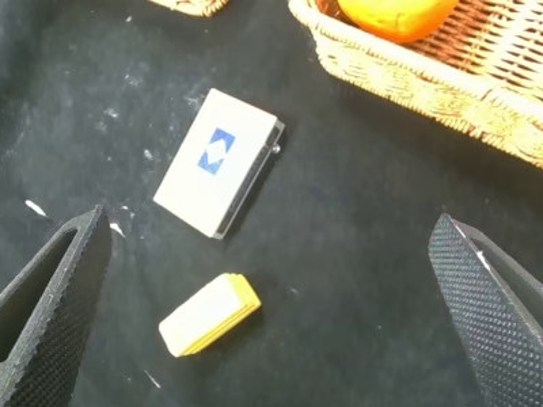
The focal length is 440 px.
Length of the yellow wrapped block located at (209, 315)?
7.2 cm
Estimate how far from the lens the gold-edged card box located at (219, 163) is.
32.8 cm
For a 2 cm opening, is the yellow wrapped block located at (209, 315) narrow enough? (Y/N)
N
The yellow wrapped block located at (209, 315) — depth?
30.0 cm
